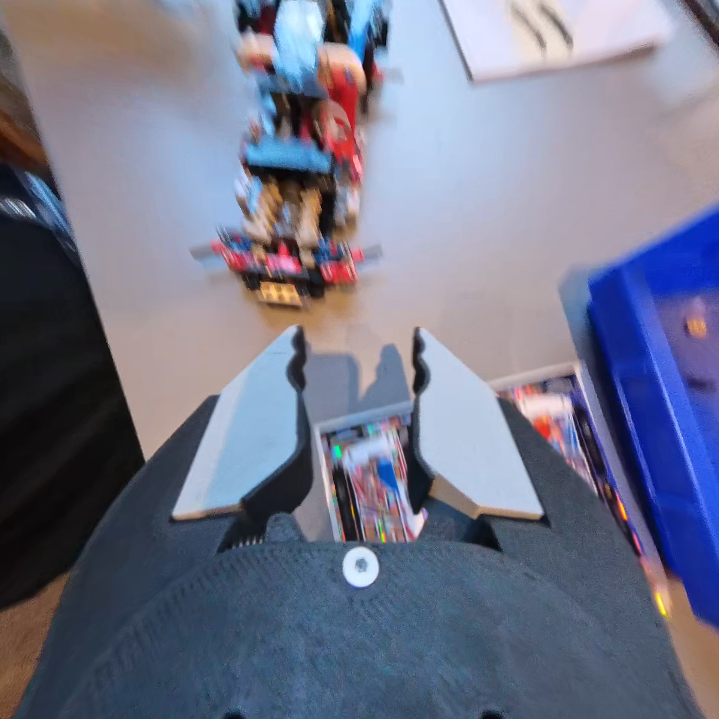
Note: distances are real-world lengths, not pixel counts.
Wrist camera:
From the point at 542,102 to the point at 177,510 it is 37.6 cm.
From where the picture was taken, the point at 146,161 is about 23.5 cm away.
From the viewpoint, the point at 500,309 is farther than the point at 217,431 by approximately 14.7 cm.
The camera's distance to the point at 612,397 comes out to 21.8 cm.
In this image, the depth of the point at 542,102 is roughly 26.0 cm.
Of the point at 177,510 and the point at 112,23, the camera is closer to the point at 177,510.
